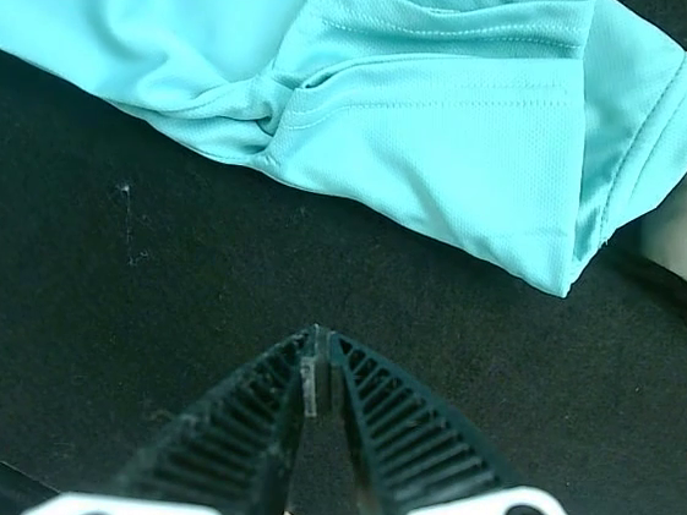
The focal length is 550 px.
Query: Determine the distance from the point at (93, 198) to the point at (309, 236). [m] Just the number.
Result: 0.098
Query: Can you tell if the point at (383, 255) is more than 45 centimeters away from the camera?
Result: No
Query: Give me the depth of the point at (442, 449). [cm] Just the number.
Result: 9.2
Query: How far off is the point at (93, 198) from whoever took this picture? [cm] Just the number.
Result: 25.1
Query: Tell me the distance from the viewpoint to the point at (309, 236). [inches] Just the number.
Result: 10.0
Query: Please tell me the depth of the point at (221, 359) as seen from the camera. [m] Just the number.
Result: 0.270
